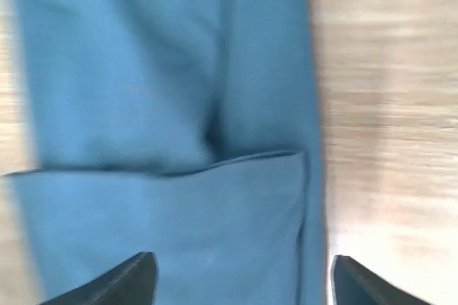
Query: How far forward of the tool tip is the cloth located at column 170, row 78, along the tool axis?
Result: 12.2 centimeters.
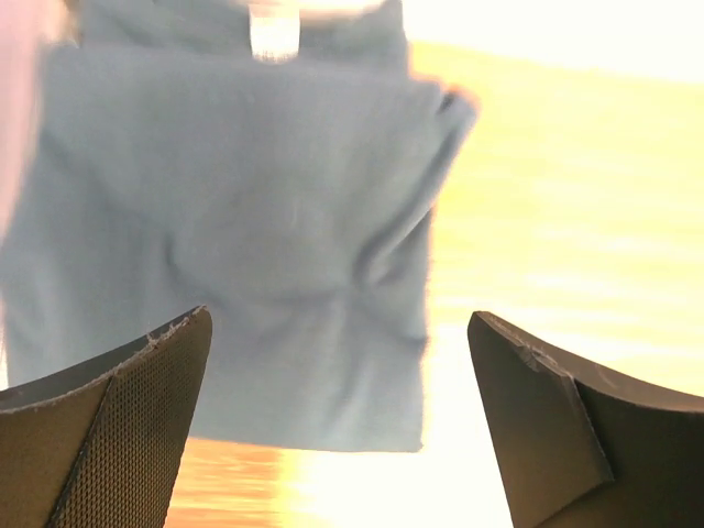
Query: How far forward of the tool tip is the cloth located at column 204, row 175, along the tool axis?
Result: 11.0 centimeters.
